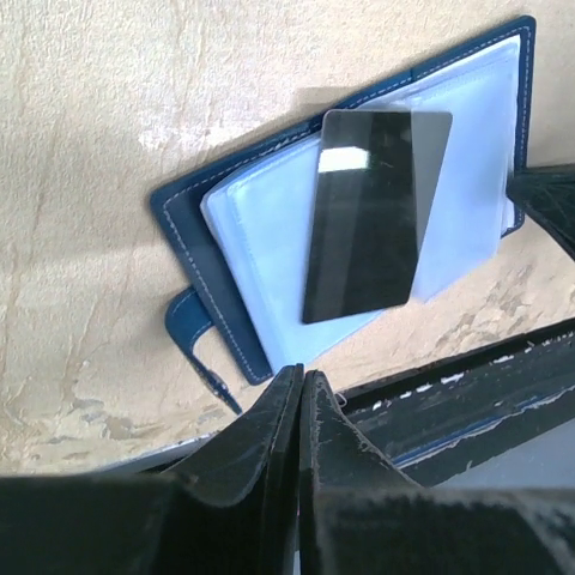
the dark glossy card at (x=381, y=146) left/right of gripper: Right.
forward end effector travel left to the dark glossy card: 7.9 centimetres.
